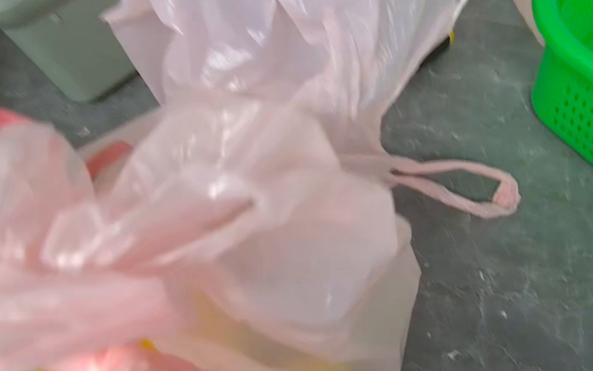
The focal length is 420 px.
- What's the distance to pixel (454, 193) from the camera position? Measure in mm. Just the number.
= 328
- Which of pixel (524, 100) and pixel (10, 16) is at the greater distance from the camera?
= pixel (524, 100)
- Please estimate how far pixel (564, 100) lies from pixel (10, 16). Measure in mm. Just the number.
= 393
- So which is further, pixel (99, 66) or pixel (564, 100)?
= pixel (99, 66)
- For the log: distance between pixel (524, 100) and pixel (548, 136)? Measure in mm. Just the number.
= 39
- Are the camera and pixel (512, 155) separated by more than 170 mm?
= Yes.
